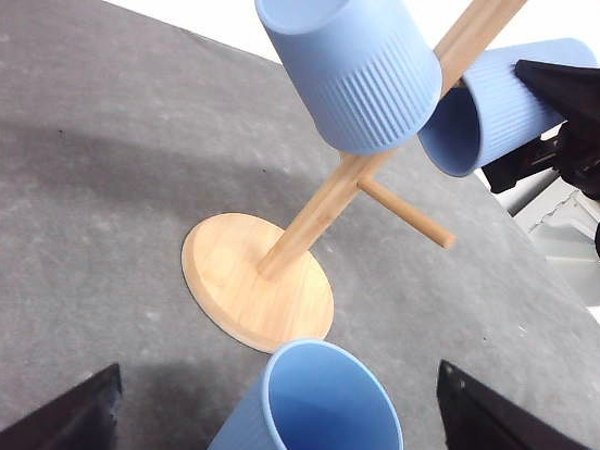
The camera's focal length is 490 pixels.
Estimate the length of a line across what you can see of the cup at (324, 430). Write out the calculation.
Physical size ≈ 9.7 cm
Edges: (220, 430), (400, 430)
Size in the image = 400 − 220 = 180 px
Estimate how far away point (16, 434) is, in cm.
9.0
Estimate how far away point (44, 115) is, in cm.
44.0
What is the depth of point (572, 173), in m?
0.390
